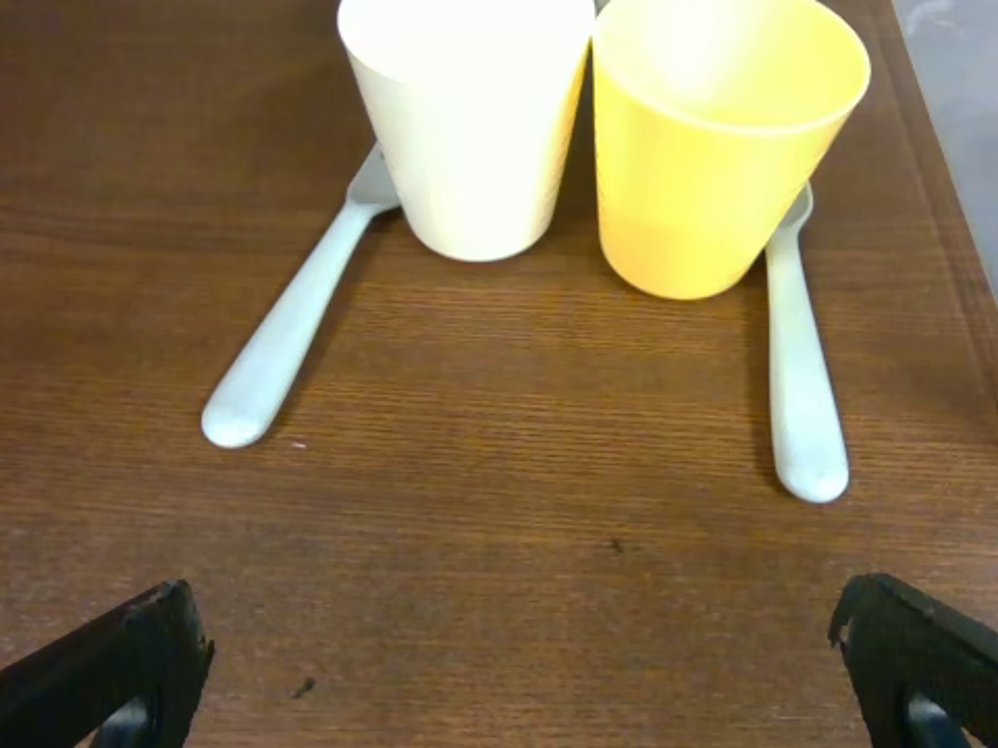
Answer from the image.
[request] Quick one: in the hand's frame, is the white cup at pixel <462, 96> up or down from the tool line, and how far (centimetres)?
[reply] Go 6.0 cm up.
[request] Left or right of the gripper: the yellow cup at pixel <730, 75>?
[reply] Easy: right.
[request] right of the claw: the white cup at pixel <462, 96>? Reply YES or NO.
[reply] NO
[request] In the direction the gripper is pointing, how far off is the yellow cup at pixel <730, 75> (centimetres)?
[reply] The yellow cup at pixel <730, 75>: 17.4 cm.
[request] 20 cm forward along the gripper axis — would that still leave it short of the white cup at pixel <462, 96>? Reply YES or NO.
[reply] NO
